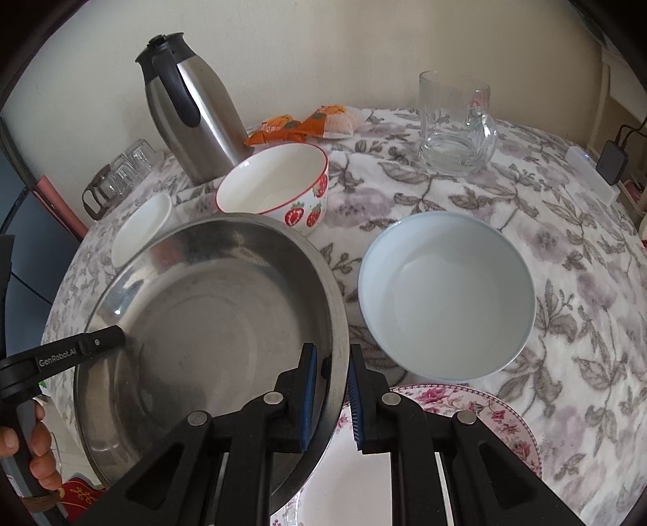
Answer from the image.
please estimate depth for pixel (x=323, y=148)
Answer in a sentence.
The camera is separated from pixel (x=323, y=148) by 31.6 cm.
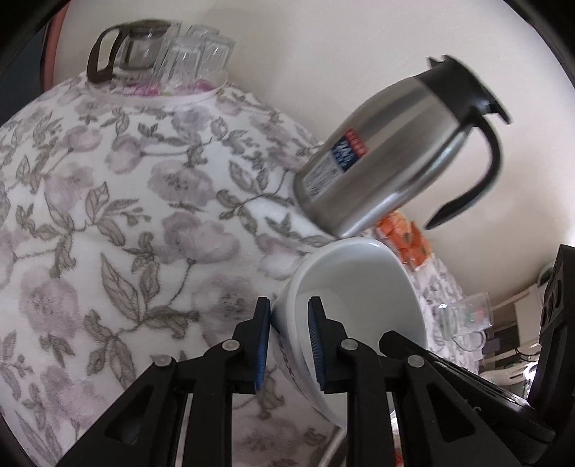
please estimate depth for pixel (x=381, y=377)
Answer in a sentence.
The camera is separated from pixel (x=381, y=377) by 5.9 cm.
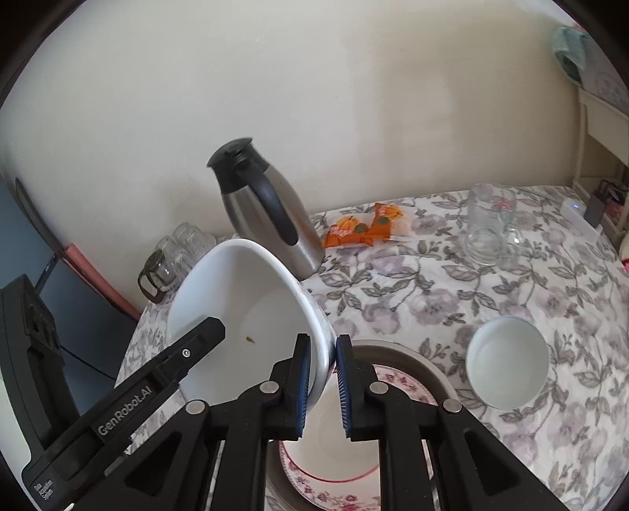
please estimate depth for pixel (x=159, y=117)
Answer in a sentence.
The camera is separated from pixel (x=159, y=117) by 41.7 cm.
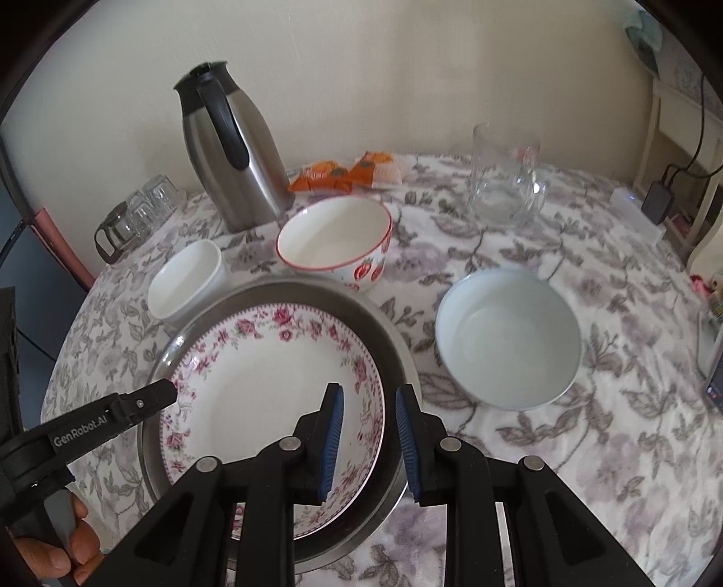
please estimate depth for pixel (x=419, y=235)
Answer in a sentence.
The camera is separated from pixel (x=419, y=235) by 31.4 cm.
